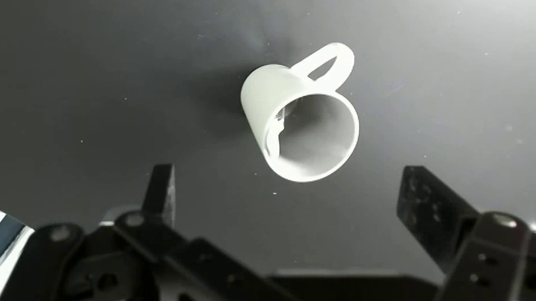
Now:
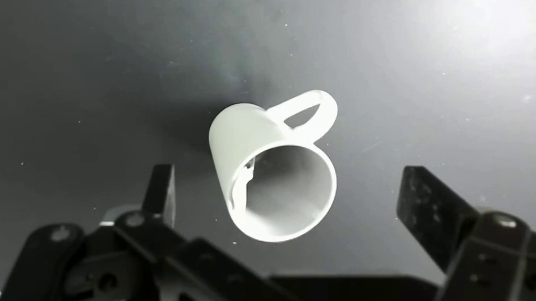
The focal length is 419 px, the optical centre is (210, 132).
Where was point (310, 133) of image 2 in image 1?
[331, 82]
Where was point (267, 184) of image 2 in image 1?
[298, 134]
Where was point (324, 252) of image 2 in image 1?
[359, 194]
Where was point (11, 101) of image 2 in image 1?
[66, 87]
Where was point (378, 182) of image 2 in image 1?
[404, 124]
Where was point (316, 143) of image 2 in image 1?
[337, 90]
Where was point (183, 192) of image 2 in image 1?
[223, 152]
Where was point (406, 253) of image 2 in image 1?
hidden
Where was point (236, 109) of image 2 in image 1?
[263, 71]
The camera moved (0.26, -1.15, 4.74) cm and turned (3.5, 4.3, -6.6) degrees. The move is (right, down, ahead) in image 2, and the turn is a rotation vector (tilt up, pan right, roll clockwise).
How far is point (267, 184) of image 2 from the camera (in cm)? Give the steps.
In image 1: (298, 134)
Lens distortion: small
Without the rotation = (298, 134) rotated by (-3.5, -4.3, 6.6) degrees = (264, 168)
Parallax in y = 168 - 184 = -16 px
Pixels from centre = 168 - 132 = 36 px
Depth = (focal length · move down - pixels from centre · move ahead) / parallax = (419 · (-1.15) - 36 · 4.74) / (-16) = (-481.85 - 170.64) / (-16) = -652.49 / (-16) = 40.8 cm
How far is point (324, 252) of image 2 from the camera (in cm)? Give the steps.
In image 1: (359, 194)
Lens distortion: small
Without the rotation = (359, 194) rotated by (-3.5, -4.3, 6.6) degrees = (317, 233)
Parallax in y = 233 - 252 = -19 px
Pixels from centre = 233 - 132 = 101 px
Depth = (focal length · move down - pixels from centre · move ahead) / parallax = (419 · (-1.15) - 101 · 4.74) / (-19) = (-481.85 - 478.74) / (-19) = -960.59 / (-19) = 50.6 cm
